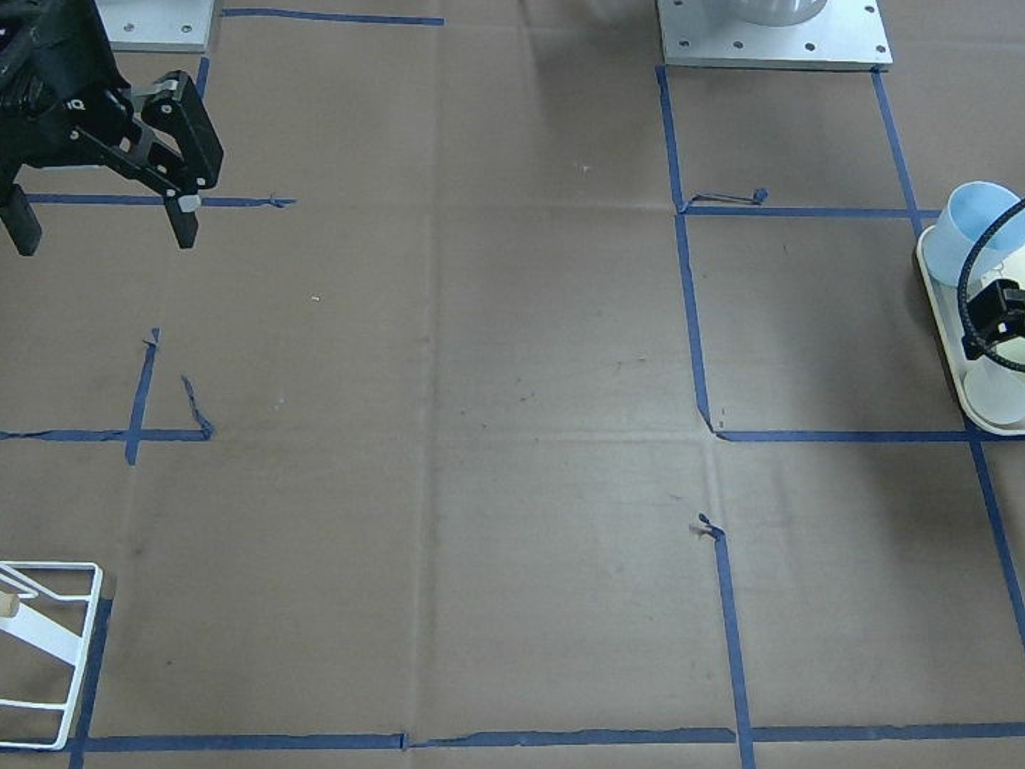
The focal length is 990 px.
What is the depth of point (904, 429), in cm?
87.9
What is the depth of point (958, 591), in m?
0.809
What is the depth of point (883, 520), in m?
0.834
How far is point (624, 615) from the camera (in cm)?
78.7
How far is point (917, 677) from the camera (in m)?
0.773
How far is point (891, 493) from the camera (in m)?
0.849
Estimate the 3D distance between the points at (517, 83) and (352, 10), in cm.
20.7
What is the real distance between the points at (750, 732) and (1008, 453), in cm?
34.1
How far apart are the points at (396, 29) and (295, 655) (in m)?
0.653
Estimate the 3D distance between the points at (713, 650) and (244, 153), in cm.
63.4
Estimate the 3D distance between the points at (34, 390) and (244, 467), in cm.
20.1
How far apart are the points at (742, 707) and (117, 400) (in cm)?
57.2
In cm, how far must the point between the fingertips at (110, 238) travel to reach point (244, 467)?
31.0
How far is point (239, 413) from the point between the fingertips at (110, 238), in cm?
31.0
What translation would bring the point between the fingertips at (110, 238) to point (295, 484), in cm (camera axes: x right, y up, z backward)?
5.4, -19.4, -24.9
